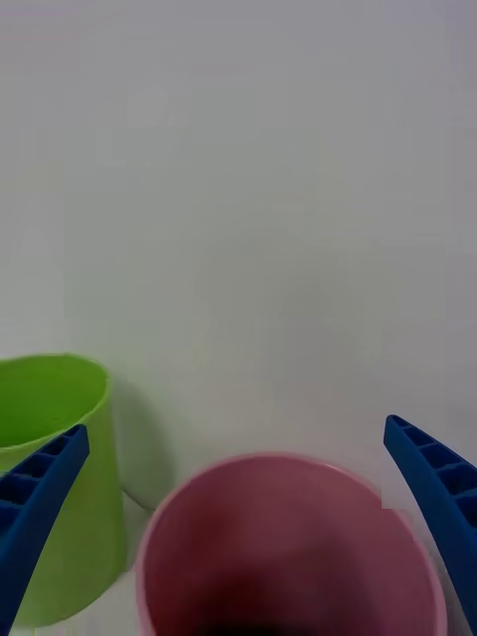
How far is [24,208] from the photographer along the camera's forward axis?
1.556ft

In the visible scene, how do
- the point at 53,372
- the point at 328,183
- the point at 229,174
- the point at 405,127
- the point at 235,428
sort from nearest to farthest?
the point at 405,127 < the point at 328,183 < the point at 229,174 < the point at 235,428 < the point at 53,372

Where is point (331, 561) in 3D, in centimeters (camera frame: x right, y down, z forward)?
(7.4, 18.4, 29.4)

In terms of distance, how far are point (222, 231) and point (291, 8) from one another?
0.144 m

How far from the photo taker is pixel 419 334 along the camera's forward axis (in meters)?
0.236

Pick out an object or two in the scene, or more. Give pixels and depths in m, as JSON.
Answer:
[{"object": "pink bin", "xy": [289, 556], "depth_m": 0.310}]

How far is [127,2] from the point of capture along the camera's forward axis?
0.293m

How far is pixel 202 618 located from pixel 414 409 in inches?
8.99

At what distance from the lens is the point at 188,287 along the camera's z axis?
0.345m

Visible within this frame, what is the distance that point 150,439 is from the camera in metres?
0.463

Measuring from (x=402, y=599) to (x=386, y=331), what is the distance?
0.538 feet

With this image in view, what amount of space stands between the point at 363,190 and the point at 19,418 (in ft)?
1.401

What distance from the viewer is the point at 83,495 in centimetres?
35.6

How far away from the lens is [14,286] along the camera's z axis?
21.83 inches

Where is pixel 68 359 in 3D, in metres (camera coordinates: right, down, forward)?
(-0.190, 0.044, 0.444)

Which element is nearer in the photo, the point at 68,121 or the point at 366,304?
the point at 366,304

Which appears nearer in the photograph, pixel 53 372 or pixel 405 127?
pixel 405 127

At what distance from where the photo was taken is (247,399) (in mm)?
342
